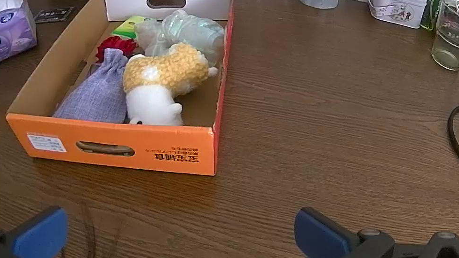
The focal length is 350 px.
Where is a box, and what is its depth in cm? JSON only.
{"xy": [185, 149], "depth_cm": 32.5}
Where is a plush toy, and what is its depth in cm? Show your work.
Pixel: (152, 81)
Endpoints: (122, 84), (200, 84)
Apparent size = 200 - 122 = 78 px
Actual size ≈ 8.8 cm
Distance = focal length * actual size / apparent size = 350 * 8.8 / 78 = 39.5 cm
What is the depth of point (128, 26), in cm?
54.0
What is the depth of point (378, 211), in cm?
30.5
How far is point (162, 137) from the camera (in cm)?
31.6
